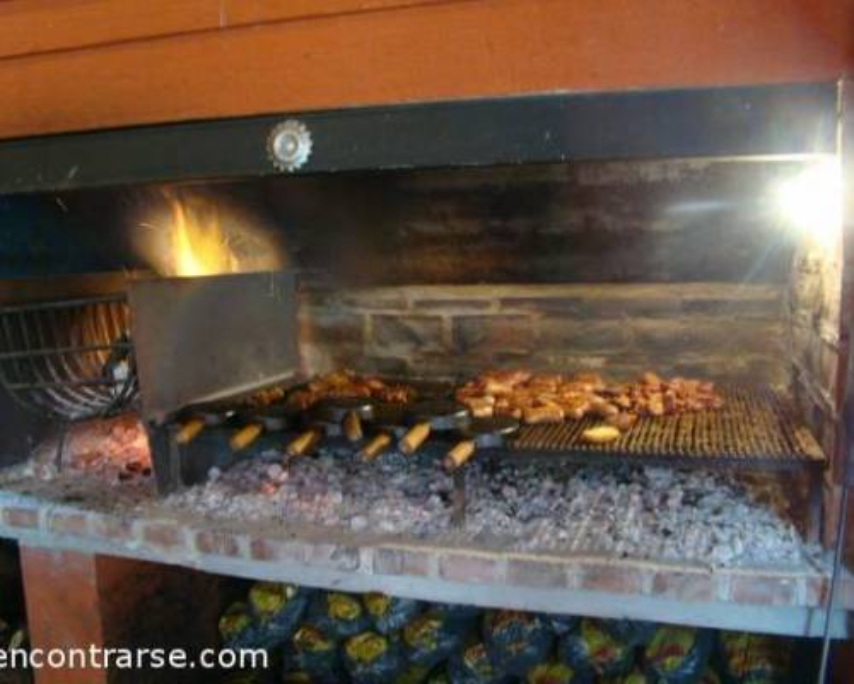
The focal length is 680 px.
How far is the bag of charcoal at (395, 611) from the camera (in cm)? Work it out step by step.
Edges: (362, 600), (419, 610)
True size ≈ 16.3 cm
Size in pixels = √((419 - 362)² + (610 - 600)²) = 58 px
Distance from the camera = focal length · true size / size in pixels = 680 · 16.3 / 58 = 191.1 cm
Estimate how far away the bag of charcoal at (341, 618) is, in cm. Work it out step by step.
Edges: (306, 616), (367, 616)
True size ≈ 17.4 cm
Size in pixels = 367 - 306 = 61 px
Distance from the camera = focal length · true size / size in pixels = 680 · 17.4 / 61 = 194.0 cm
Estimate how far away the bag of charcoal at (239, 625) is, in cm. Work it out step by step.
Edges: (237, 601), (237, 649)
True size ≈ 14.4 cm
Size in pixels = 649 - 601 = 48 px
Distance from the camera = focal length · true size / size in pixels = 680 · 14.4 / 48 = 204.0 cm
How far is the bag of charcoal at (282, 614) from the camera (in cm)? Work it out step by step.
Edges: (271, 582), (271, 647)
True size ≈ 19.0 cm
Size in pixels = 647 - 582 = 65 px
Distance from the camera = focal length · true size / size in pixels = 680 · 19.0 / 65 = 198.8 cm
